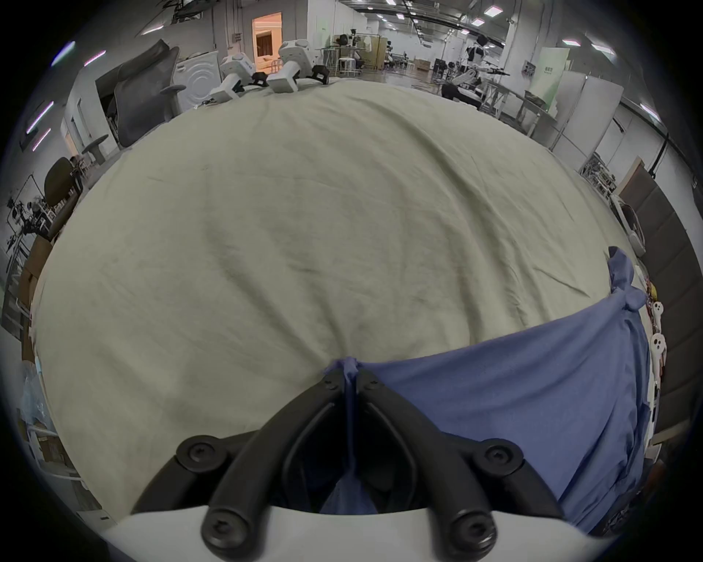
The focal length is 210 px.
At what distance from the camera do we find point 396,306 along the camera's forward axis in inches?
4.42

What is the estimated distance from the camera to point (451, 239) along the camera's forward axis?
139mm

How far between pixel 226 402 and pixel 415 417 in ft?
0.29

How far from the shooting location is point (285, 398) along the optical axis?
0.280 ft

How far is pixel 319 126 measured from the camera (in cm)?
23.1

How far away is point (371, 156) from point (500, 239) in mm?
149

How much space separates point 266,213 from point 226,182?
0.250ft

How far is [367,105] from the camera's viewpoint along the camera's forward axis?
304 millimetres

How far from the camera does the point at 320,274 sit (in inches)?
4.64

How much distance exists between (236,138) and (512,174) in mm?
407

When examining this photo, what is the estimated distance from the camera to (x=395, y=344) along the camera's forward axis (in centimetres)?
10.3

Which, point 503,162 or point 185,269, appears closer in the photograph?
point 185,269

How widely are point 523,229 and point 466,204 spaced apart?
0.233ft

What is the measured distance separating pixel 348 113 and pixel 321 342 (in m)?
0.35

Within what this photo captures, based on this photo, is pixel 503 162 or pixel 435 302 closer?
pixel 435 302

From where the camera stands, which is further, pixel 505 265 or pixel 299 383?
pixel 505 265

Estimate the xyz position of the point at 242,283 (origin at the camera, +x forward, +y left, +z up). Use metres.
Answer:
(0.112, 0.064, -0.001)

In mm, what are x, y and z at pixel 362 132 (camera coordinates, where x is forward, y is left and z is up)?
(223, -15, 192)

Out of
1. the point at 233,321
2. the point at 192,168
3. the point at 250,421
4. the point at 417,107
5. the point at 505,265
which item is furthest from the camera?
the point at 417,107

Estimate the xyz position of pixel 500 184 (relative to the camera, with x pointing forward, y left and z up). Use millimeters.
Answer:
(196, -186, 122)

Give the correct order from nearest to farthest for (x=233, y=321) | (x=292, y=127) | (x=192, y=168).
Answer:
(x=233, y=321) < (x=192, y=168) < (x=292, y=127)

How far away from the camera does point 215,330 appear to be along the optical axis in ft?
0.32

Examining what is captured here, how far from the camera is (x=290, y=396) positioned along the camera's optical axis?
0.09m
